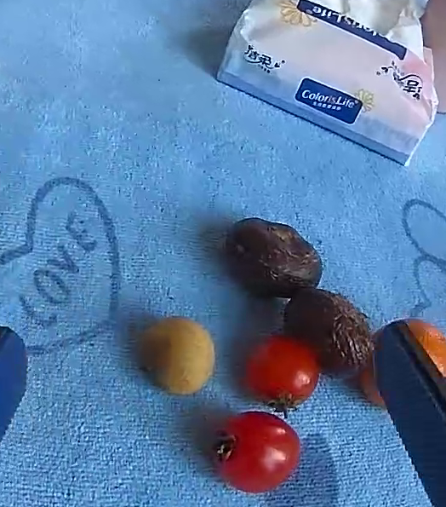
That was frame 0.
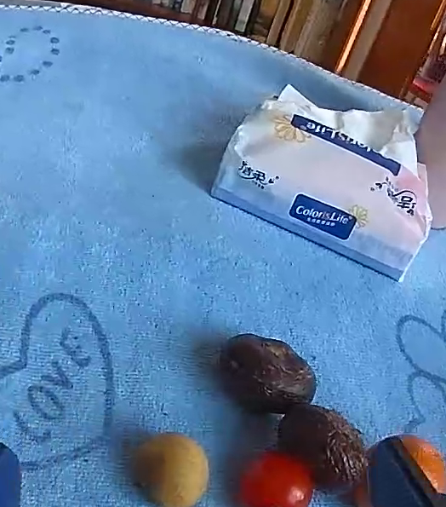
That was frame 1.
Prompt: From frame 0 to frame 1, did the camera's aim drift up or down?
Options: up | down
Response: up

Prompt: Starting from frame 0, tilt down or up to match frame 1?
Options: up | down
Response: up

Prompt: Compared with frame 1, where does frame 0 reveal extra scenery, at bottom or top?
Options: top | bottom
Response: bottom

